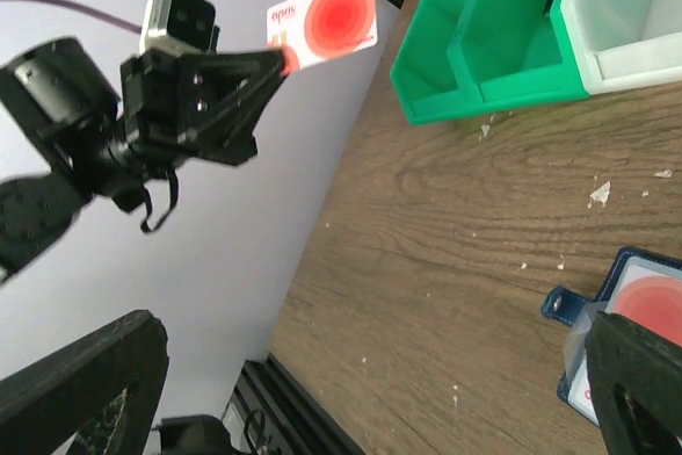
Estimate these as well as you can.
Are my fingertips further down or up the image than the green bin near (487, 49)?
down
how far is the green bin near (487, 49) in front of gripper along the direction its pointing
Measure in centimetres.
approx. 37.2 cm
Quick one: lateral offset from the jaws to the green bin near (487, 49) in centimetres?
right 10.7 cm
